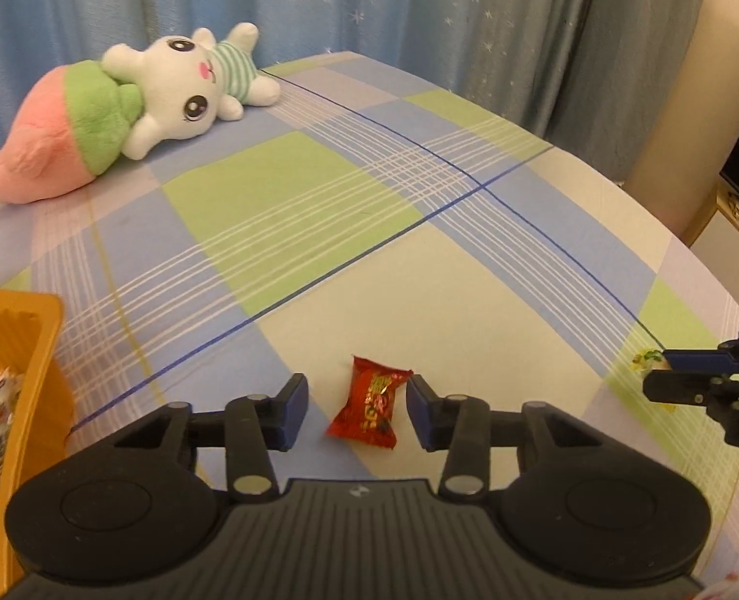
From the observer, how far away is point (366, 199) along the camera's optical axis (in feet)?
0.890

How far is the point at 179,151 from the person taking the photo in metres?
0.305

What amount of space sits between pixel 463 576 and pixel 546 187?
1.118 feet

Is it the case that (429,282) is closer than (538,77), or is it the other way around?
(429,282)

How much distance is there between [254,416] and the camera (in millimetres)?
89

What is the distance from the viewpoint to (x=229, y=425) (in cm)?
8.3

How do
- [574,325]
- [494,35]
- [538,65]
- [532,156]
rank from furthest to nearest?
[538,65], [494,35], [532,156], [574,325]

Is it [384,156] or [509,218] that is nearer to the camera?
[509,218]

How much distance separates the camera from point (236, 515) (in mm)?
51

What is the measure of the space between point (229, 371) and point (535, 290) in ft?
0.660

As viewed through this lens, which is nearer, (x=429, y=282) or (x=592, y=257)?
(x=429, y=282)

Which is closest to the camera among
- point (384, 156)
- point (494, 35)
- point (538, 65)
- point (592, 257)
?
point (592, 257)

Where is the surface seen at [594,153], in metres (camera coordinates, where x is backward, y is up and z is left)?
(-0.972, 0.487, -0.759)

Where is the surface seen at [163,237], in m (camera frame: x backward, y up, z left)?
(-0.237, 0.046, 0.154)

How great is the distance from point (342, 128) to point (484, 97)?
0.945 m

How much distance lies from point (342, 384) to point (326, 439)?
3.1 centimetres

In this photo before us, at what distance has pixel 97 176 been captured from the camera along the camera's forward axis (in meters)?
0.282

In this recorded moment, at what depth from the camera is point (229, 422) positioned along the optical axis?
8.4cm

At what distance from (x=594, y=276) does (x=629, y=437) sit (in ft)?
0.421

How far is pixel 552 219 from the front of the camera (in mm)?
278

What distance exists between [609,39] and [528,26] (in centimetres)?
26.5

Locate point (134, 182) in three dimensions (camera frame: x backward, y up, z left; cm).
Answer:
(-27.5, 11.0, 22.1)

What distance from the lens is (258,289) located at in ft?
0.710
